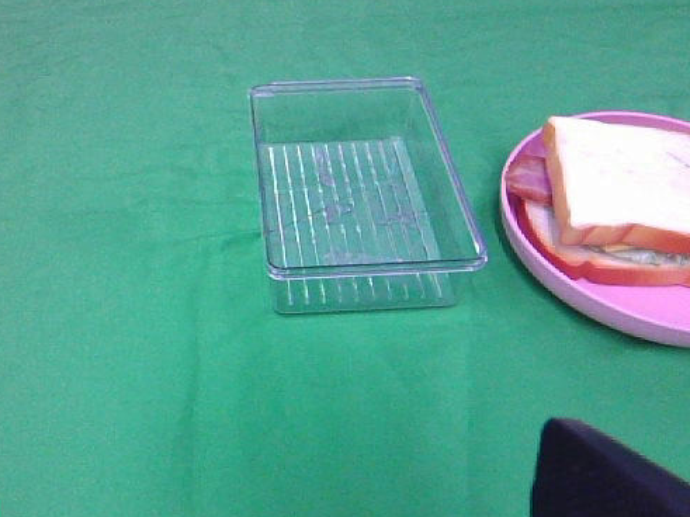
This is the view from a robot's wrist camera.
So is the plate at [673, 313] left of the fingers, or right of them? right
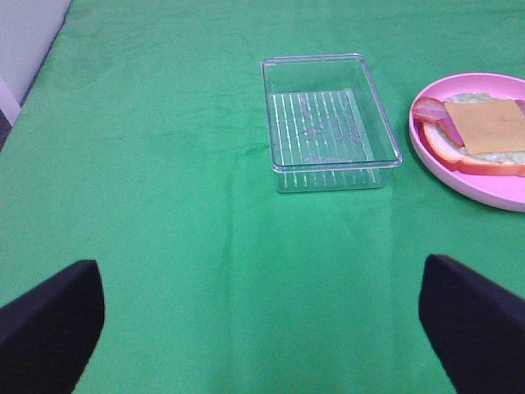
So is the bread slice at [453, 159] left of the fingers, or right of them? right
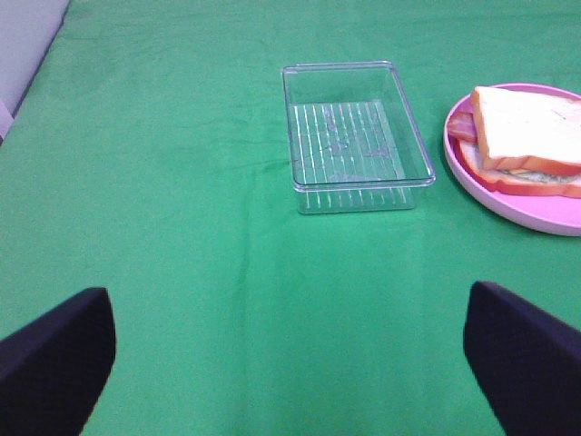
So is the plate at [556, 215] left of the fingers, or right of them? right
